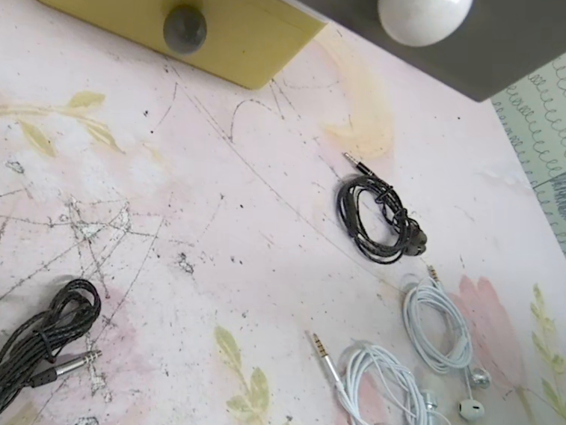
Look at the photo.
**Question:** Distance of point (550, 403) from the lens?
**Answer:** Approx. 53.4 cm

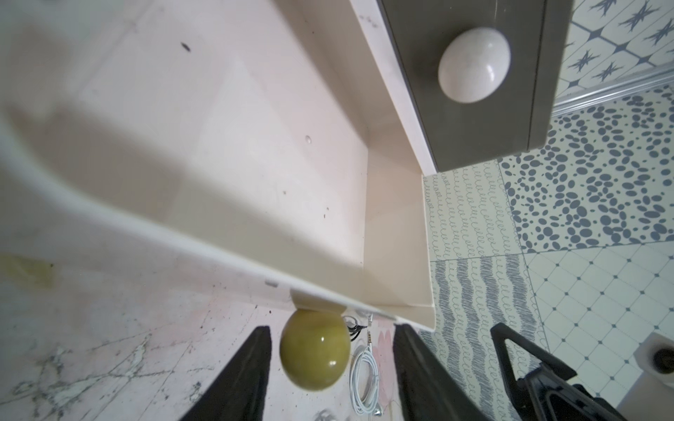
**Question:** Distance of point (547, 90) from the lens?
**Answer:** Approx. 13.0 cm

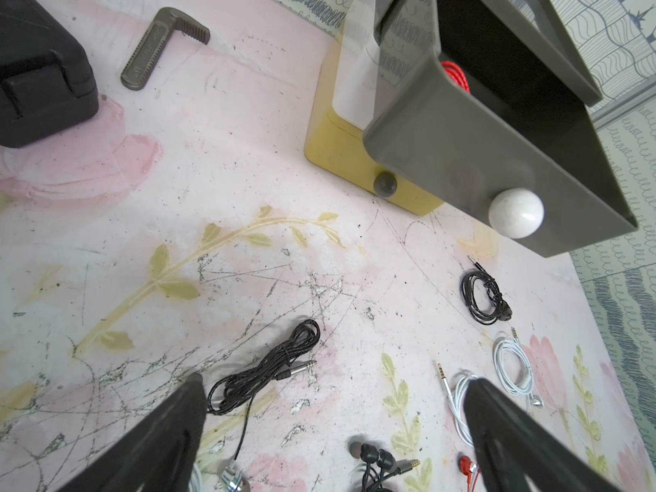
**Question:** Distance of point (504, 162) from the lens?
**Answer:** Approx. 15.2 cm

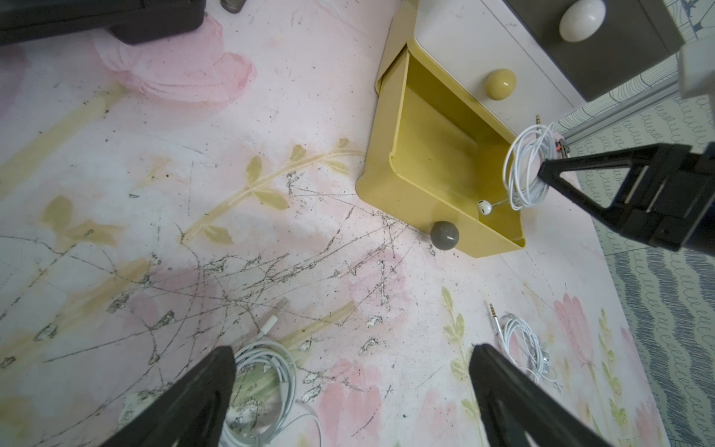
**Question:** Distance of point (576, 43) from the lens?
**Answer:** Approx. 23.3 cm

